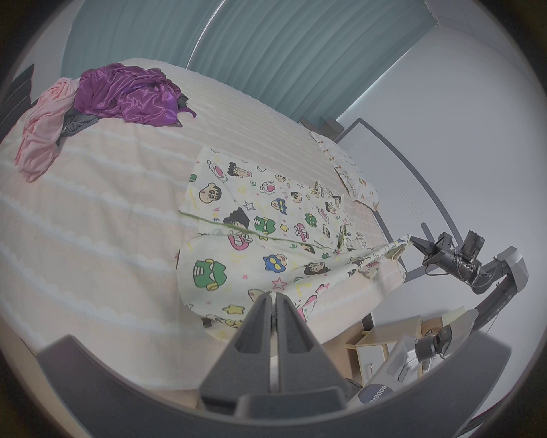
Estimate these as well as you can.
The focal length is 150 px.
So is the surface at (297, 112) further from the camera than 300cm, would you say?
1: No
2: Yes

1

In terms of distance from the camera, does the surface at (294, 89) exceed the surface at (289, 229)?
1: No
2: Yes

2

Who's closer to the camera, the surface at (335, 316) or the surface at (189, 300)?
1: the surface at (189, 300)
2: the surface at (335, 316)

1

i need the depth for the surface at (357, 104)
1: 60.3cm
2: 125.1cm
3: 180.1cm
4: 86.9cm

2

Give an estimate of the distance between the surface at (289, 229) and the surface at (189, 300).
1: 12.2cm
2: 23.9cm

2

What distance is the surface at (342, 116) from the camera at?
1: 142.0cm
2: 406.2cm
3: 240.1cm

1

